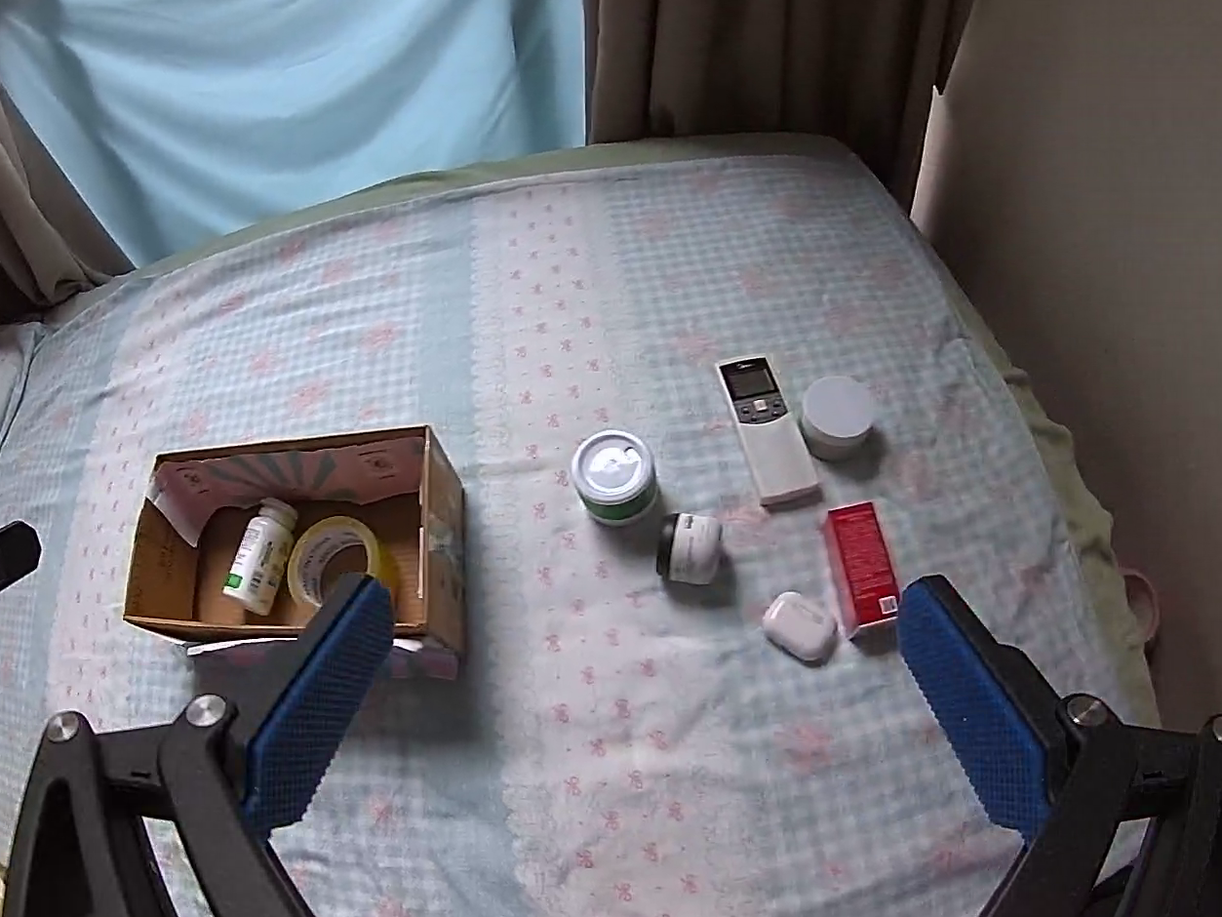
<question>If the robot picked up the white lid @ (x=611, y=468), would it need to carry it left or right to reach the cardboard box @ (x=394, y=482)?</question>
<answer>left</answer>
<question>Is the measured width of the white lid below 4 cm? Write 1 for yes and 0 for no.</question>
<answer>0</answer>
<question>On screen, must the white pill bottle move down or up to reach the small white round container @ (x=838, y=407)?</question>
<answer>up</answer>
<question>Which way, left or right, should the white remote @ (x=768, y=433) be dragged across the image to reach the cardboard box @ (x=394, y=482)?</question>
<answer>left</answer>
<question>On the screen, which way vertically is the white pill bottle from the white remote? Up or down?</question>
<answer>down</answer>
